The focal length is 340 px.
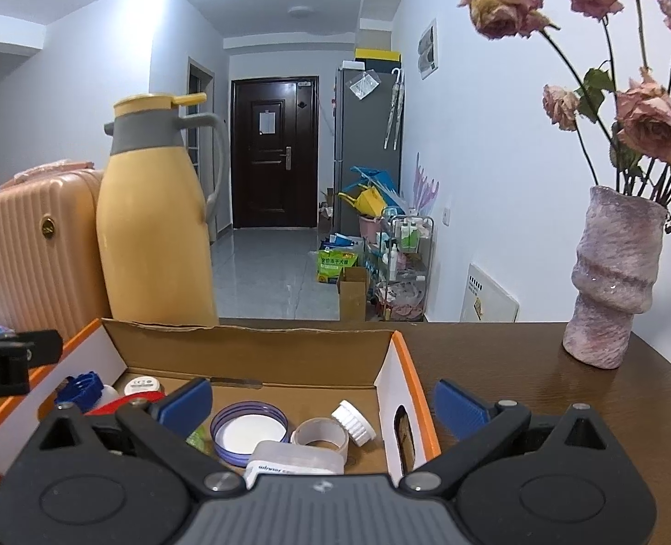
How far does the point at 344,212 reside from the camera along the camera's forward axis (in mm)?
2861

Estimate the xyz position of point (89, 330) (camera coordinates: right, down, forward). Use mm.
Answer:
(-259, 56, 289)

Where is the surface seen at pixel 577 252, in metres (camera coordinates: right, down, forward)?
(0.338, -0.035, 0.390)

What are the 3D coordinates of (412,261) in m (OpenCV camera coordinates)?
(0.438, -0.063, 1.918)

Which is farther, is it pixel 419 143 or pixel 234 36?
pixel 234 36

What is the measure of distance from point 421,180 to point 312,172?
7.885 ft

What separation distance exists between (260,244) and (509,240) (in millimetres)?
3148

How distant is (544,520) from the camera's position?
0.04 meters

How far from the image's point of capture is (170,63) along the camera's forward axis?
2.31 metres

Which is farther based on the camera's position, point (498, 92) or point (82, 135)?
point (82, 135)

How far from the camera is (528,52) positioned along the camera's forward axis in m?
0.78

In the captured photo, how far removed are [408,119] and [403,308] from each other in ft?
4.82

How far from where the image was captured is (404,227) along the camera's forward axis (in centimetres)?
178.5

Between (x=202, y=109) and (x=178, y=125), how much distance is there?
371.6 centimetres

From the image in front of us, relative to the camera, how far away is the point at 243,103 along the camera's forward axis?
3.99 meters

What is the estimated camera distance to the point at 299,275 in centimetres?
294.1

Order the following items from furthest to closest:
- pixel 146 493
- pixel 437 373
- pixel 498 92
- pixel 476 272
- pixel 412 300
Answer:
pixel 412 300 > pixel 476 272 > pixel 498 92 > pixel 437 373 > pixel 146 493

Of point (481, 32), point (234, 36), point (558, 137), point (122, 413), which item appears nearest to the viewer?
point (122, 413)

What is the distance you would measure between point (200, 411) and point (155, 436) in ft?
0.15

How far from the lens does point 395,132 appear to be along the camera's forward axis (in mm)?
2658

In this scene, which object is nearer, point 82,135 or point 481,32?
point 481,32

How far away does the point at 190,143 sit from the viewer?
3.18m

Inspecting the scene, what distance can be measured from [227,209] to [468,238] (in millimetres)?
3526
